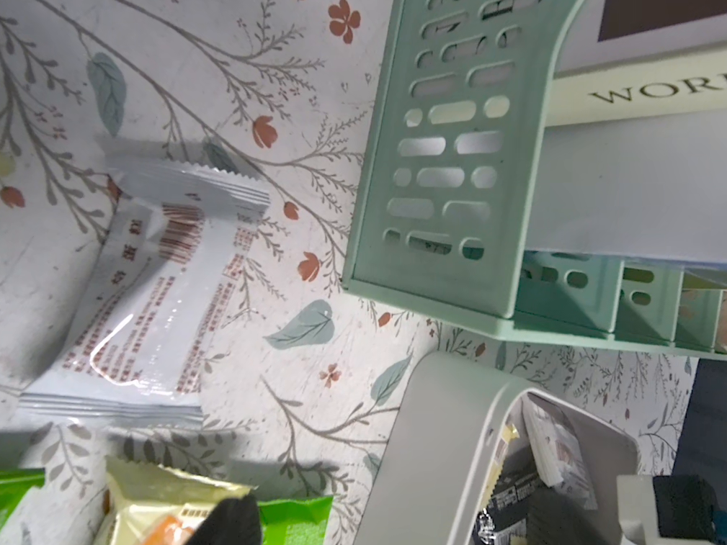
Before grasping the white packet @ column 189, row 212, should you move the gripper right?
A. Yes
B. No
B

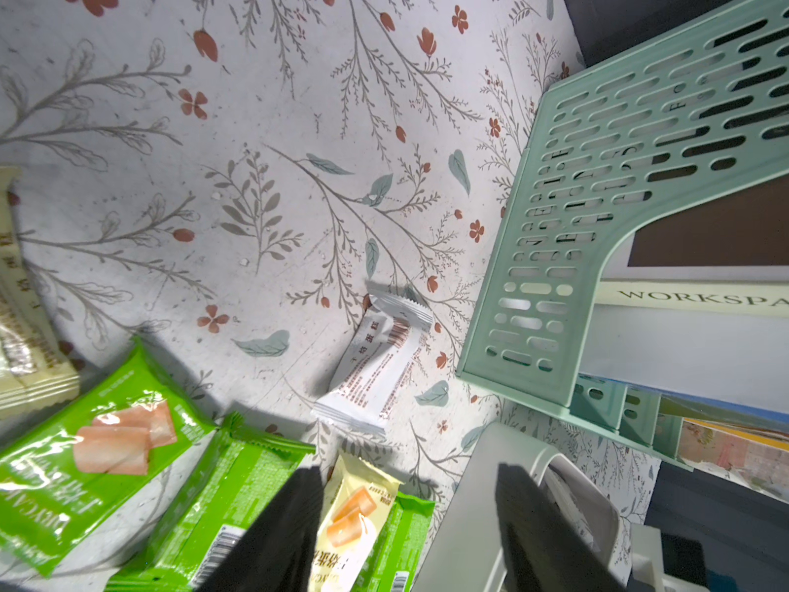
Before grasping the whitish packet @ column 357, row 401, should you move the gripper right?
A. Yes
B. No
B

